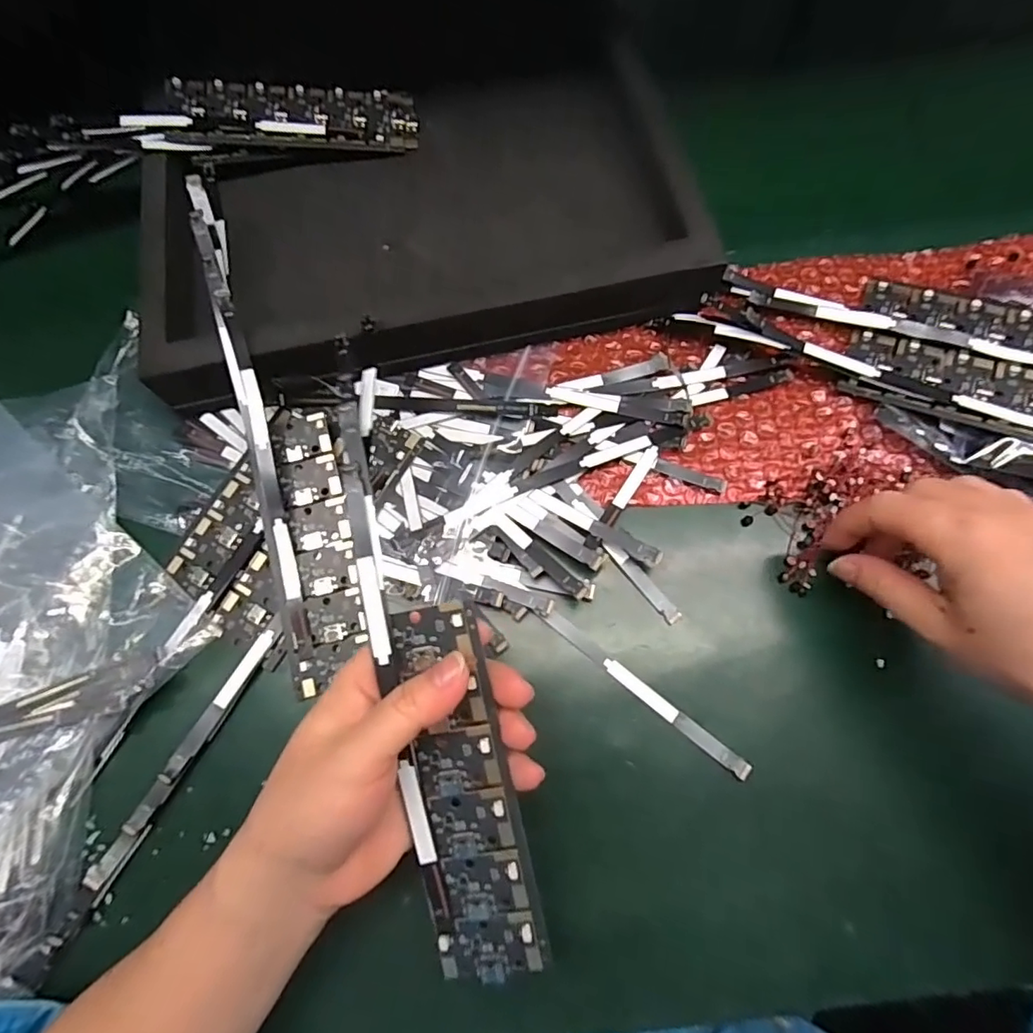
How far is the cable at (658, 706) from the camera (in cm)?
24.3
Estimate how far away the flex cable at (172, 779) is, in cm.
24.0
